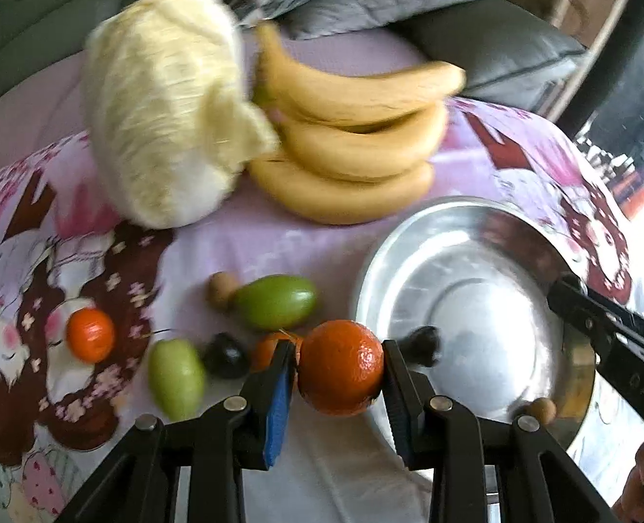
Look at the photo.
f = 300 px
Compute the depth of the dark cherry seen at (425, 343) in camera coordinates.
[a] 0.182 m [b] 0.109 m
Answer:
a
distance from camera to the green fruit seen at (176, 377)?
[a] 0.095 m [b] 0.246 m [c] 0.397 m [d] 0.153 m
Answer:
d
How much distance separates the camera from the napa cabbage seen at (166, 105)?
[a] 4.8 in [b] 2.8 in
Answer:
a
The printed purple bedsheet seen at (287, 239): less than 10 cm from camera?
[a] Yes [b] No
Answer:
b
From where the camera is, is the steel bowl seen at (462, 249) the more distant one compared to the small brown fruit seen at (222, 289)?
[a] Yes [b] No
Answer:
a
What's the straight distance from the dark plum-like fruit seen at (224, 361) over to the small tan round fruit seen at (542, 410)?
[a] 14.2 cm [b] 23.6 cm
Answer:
b
